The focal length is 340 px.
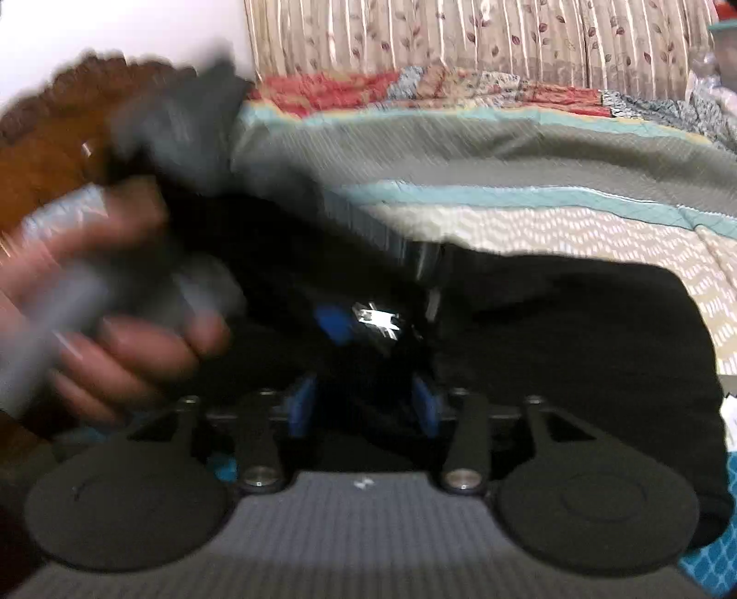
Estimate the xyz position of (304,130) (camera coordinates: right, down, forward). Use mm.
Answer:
(-162, -436, 818)

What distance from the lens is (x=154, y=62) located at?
0.855 m

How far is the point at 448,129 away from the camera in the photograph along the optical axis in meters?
0.630

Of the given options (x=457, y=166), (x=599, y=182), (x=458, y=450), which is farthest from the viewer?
(x=457, y=166)

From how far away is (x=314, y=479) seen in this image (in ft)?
0.186

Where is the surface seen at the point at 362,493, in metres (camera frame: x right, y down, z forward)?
(-0.001, 0.034, 0.053)

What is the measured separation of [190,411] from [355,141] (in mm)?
759

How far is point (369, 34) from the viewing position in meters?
1.146

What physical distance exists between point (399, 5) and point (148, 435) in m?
1.548

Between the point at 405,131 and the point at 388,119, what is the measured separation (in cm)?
6.0

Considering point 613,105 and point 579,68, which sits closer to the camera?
point 613,105

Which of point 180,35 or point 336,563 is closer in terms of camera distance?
point 336,563

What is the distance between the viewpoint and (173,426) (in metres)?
0.073

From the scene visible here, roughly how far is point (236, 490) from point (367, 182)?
2.072 ft

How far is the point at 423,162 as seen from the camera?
65.3 cm

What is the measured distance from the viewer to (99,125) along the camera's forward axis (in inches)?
28.71

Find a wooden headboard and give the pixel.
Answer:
[41,152]

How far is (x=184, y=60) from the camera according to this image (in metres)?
1.015
